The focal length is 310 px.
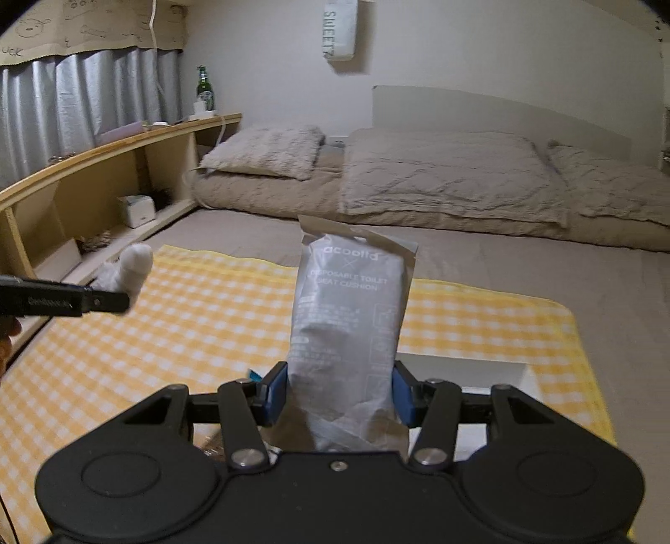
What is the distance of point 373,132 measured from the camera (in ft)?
3.247

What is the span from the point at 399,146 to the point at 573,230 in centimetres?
61.0

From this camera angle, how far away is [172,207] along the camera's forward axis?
94.0 cm

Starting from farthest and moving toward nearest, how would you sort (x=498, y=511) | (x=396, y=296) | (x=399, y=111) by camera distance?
(x=399, y=111), (x=396, y=296), (x=498, y=511)

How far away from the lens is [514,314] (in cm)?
50.2

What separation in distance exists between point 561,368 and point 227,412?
0.499m

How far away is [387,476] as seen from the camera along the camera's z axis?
0.051 meters

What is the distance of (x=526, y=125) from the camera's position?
918mm

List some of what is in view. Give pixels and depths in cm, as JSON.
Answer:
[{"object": "white shallow box", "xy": [503, 373], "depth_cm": 36.1}]

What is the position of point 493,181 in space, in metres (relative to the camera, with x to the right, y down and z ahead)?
(0.446, -0.321, 0.796)

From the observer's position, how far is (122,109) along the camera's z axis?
822 mm

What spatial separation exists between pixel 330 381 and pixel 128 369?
438 mm

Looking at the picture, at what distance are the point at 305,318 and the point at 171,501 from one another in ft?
0.333

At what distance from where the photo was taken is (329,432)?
0.402 feet

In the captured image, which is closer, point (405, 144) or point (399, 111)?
point (405, 144)

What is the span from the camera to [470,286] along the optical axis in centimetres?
58.7

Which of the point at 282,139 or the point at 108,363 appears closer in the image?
the point at 108,363

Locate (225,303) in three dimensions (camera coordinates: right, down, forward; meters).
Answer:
(-0.221, 0.024, 0.561)
